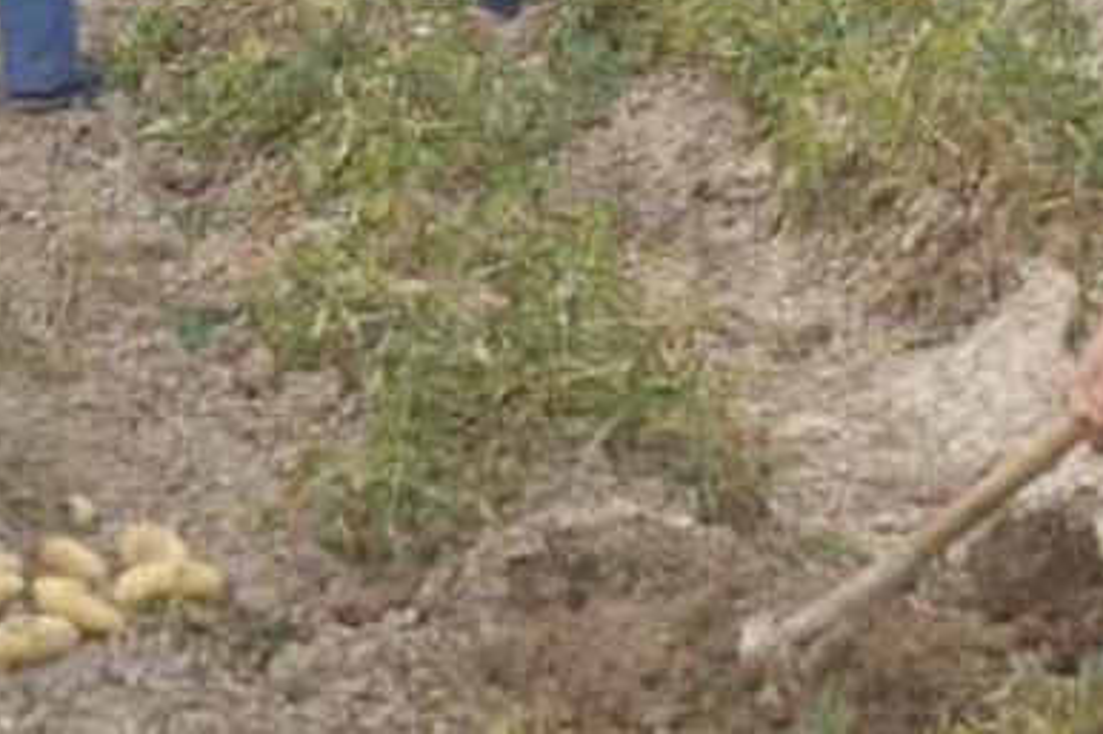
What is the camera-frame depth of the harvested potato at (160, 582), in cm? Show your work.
Edge pixels: (110, 590), (226, 582)
Actual size parallel to the image plane: about 16.4 cm
Size in pixels = sqrt((226 - 110)^2 + (590 - 582)^2) = 116 px
Focal length: about 3760 px
Depth = focal length * actual size / size in pixels = 3760 * 16.4 / 116 = 531.6 cm
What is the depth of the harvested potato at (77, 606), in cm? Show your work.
Edge pixels: (31, 581), (123, 627)
Actual size parallel to the image plane: about 14.5 cm
Size in pixels = sqrt((123 - 31)^2 + (627 - 581)^2) = 103 px
Depth = focal length * actual size / size in pixels = 3760 * 14.5 / 103 = 529.3 cm
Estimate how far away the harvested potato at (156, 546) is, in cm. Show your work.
Edge pixels: (114, 549), (188, 544)
Actual size parallel to the image plane: about 10.8 cm
Size in pixels = sqrt((188 - 114)^2 + (549 - 544)^2) = 74 px
Depth = focal length * actual size / size in pixels = 3760 * 10.8 / 74 = 548.8 cm
